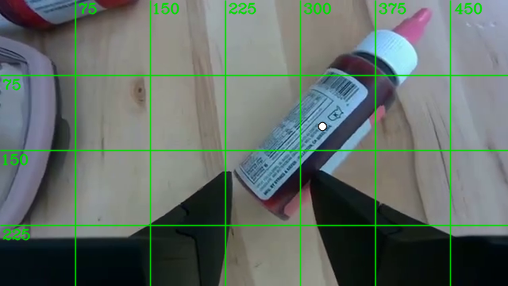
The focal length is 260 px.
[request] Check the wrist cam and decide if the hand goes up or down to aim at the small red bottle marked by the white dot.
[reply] up
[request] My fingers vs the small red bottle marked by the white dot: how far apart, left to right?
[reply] right 1.8 cm
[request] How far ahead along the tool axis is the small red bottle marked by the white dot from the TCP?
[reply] 0.5 cm
